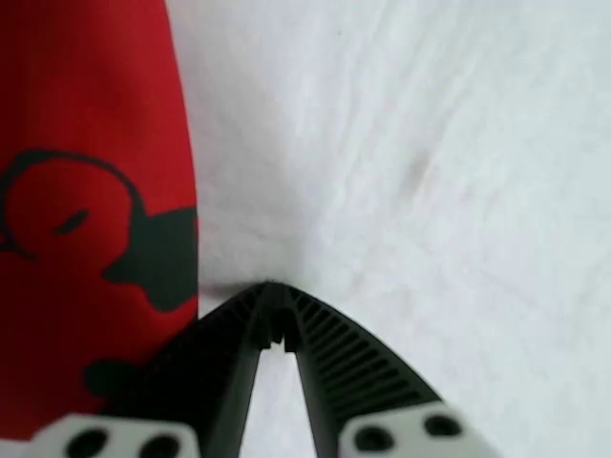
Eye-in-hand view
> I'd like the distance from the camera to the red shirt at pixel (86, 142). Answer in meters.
0.096 meters.
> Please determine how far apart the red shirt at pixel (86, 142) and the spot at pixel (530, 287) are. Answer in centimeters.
15.3 centimeters.
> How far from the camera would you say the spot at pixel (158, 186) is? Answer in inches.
4.1 inches.
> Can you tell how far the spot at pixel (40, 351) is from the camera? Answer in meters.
0.105 meters.
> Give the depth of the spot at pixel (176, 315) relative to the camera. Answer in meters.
0.110 meters.
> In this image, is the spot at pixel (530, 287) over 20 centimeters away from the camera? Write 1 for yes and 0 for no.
0
